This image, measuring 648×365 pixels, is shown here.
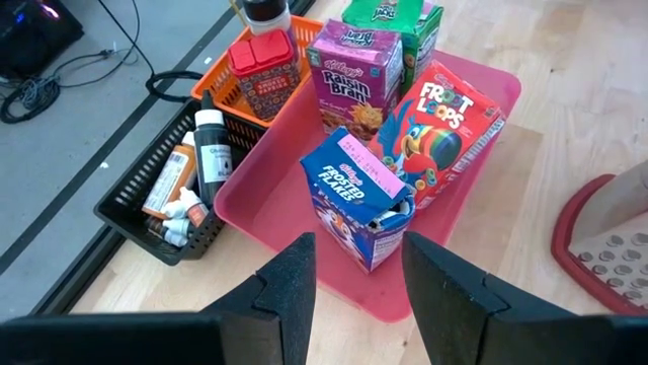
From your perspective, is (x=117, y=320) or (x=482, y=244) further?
(x=482, y=244)

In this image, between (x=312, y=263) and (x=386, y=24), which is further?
(x=386, y=24)

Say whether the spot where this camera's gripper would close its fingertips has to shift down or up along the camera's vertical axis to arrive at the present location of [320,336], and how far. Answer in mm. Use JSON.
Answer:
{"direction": "down", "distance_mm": 113}

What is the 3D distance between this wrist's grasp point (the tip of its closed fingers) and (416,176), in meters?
0.184

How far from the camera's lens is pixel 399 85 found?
305 millimetres

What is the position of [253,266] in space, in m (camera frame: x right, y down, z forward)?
(-0.072, 0.079, 0.323)

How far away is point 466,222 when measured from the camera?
315 mm

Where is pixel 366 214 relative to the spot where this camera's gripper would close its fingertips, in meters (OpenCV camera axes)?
(0.015, -0.001, 0.096)

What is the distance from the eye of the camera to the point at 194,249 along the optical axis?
301 millimetres

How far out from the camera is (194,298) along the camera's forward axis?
31.4 centimetres

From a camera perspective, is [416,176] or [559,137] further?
[559,137]

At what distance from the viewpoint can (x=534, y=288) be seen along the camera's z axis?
0.283 metres

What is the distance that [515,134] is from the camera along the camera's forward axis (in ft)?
1.148

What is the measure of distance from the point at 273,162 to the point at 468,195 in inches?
7.24

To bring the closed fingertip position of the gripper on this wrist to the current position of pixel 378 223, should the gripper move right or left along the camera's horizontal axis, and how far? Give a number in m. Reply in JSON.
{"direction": "right", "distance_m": 0.021}

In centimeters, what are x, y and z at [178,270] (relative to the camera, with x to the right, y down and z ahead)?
(-15.0, 8.6, 33.1)

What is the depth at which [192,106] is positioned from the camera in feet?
1.174

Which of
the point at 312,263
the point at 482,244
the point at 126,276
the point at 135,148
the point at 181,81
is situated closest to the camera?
the point at 312,263

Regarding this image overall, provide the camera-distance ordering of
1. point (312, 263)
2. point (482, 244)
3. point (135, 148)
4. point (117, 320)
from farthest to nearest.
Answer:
point (135, 148), point (482, 244), point (312, 263), point (117, 320)

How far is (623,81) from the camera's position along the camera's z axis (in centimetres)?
36.2

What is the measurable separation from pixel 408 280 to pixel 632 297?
0.275m

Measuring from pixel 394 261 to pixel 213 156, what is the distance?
0.201m

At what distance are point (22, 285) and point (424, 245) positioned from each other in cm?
168.7

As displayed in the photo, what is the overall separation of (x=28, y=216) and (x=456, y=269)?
6.047ft

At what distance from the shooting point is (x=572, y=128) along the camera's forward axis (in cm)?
34.5

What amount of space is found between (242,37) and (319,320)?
1.059 feet

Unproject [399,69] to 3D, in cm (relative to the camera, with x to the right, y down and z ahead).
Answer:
(6.4, -10.2, 28.8)
